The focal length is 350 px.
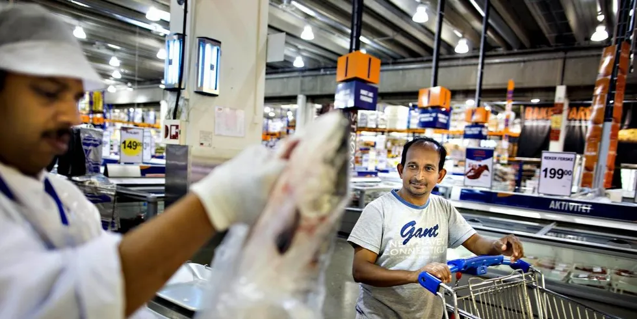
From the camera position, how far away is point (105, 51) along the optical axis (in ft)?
39.6

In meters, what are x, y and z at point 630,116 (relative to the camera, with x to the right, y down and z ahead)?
(11.09, -1.54, 12.45)

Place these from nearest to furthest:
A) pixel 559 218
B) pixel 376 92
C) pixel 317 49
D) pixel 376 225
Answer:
pixel 376 225, pixel 559 218, pixel 376 92, pixel 317 49

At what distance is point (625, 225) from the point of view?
422 centimetres

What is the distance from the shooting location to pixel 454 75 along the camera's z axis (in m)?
11.4

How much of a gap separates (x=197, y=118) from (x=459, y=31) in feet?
27.8

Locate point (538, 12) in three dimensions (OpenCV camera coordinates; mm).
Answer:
(5132, -3419, 8172)

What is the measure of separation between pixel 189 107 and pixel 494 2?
308 inches

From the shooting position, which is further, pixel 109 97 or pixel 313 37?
pixel 109 97

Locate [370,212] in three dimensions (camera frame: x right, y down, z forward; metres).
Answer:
(0.26, 0.27, 1.77)

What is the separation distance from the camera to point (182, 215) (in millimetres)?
571

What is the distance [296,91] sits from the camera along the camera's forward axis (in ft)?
47.7

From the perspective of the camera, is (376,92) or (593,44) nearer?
(376,92)

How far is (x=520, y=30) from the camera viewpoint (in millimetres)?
9383

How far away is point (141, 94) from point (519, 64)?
57.3 feet

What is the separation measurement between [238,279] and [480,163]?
19.4ft

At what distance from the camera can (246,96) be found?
11.9 ft

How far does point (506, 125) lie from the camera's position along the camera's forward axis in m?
10.5

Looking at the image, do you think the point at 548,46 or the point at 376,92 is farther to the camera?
the point at 548,46

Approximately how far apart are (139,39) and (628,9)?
11.7 metres

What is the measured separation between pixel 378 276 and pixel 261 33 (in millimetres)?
2898

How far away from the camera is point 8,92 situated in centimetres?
58

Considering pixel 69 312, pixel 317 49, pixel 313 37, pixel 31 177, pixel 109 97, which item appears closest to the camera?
pixel 69 312
